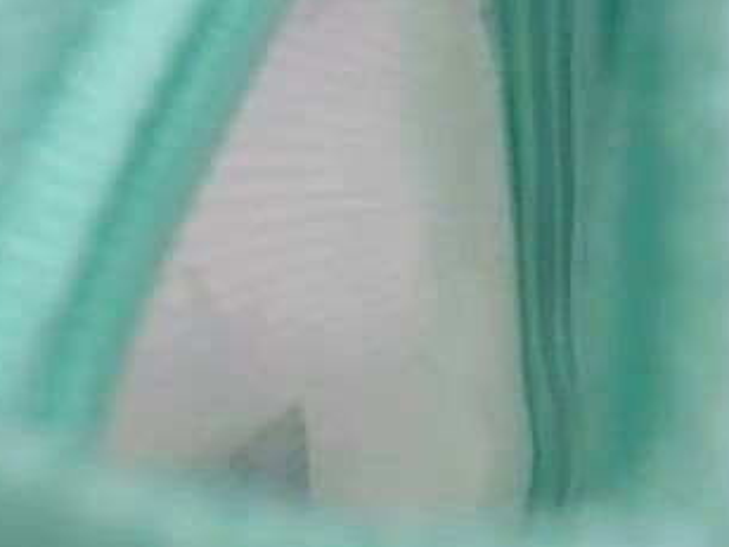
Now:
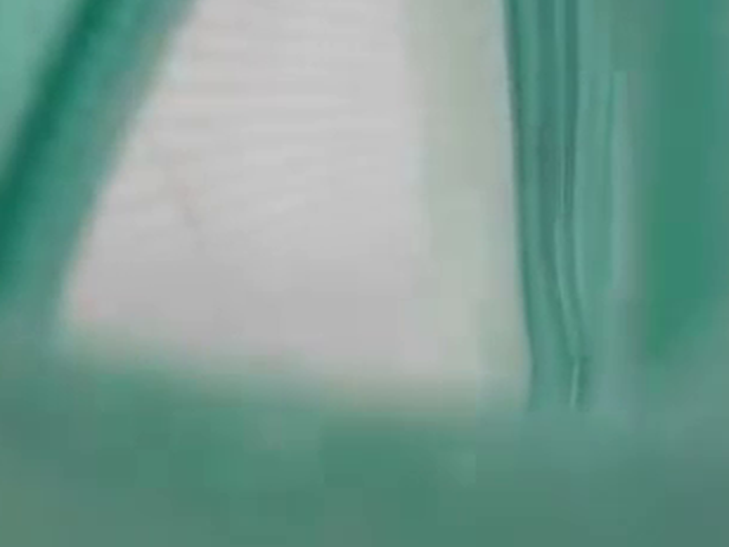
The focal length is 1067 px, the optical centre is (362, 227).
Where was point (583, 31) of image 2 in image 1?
[580, 120]
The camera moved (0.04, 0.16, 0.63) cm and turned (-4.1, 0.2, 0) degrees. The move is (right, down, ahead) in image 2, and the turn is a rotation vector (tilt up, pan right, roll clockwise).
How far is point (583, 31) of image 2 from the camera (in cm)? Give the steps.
Match in image 1: (580, 120)
Lens distortion: small
Without the rotation = (580, 120) rotated by (4.1, -0.2, 0) degrees = (578, 42)
Disparity in y = 42 - 31 = 11 px
Pixels from centre = 42 - 227 = -185 px
Depth = (focal length * move down - pixels from centre * move ahead) / disparity = (1067 * 0.16 - (-185) * 0.63) / 11 = (170.72 - (-116.55)) / 11 = 287.27 / 11 = 26.1 cm
